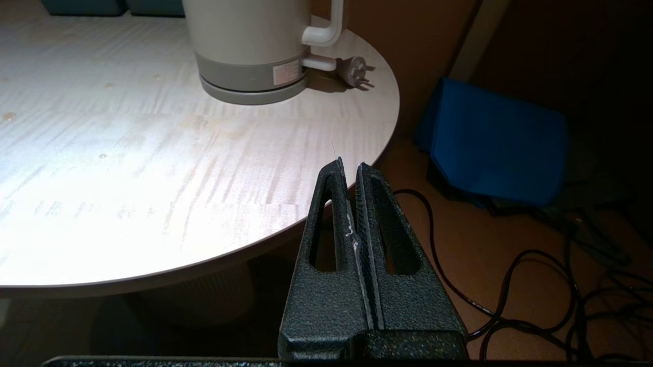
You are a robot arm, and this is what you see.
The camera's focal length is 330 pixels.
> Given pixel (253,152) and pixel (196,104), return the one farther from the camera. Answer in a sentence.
Of pixel (253,152) and pixel (196,104), the one with the larger depth is pixel (196,104).
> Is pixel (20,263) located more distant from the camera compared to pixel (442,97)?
no
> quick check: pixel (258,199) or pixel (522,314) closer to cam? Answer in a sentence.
Pixel (258,199) and pixel (522,314) differ in depth, and the closer of them is pixel (258,199).
